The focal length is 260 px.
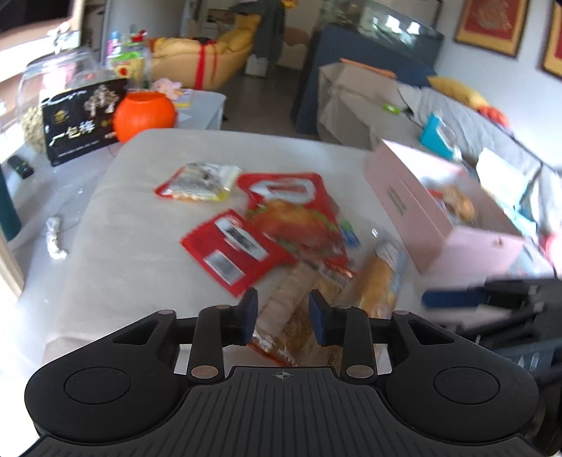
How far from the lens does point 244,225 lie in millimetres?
229

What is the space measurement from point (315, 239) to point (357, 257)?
47 millimetres

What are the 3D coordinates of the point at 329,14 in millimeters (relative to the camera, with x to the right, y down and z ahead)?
(358, -1662, 1471)

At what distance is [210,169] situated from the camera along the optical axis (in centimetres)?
27.8

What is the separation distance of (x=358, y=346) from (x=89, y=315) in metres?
0.175

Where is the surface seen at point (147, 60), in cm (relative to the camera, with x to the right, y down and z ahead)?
(-35.5, -45.1, 51.5)

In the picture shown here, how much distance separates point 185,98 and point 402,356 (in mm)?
1038

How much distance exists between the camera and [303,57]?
7.785 ft

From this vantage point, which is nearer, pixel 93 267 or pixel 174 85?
pixel 93 267

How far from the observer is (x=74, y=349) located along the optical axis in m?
0.120

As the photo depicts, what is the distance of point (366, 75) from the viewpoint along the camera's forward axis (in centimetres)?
145.8

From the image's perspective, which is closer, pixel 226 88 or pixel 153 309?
pixel 153 309

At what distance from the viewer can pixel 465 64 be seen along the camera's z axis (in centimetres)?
124.2

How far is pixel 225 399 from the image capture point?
5.1 centimetres

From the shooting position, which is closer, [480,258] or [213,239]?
[213,239]

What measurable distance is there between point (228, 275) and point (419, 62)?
212.9 centimetres

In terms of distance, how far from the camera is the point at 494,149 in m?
0.933

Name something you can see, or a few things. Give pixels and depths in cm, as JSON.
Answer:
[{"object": "yellow sofa", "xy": [207, 56], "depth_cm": 135.4}, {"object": "pale tabletop", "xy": [105, 246], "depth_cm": 18.8}]
